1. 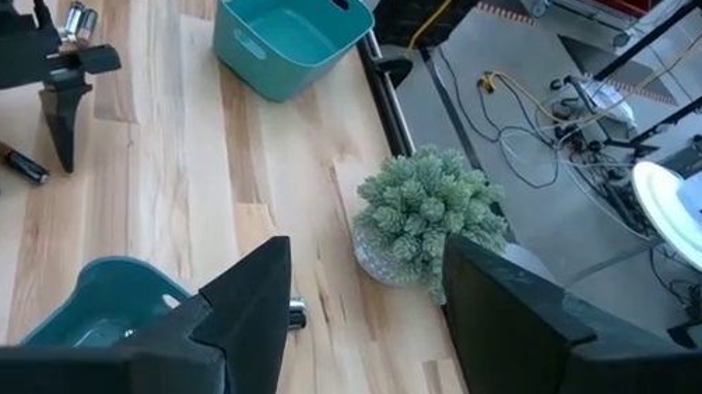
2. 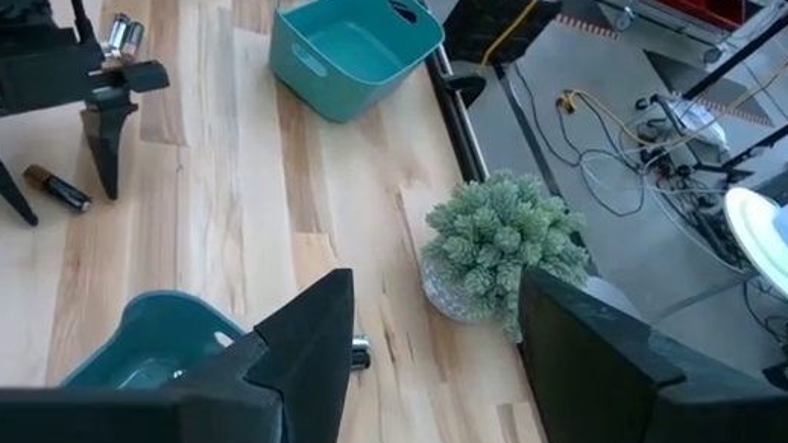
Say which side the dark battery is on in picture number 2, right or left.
Left.

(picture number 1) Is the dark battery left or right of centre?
Left.

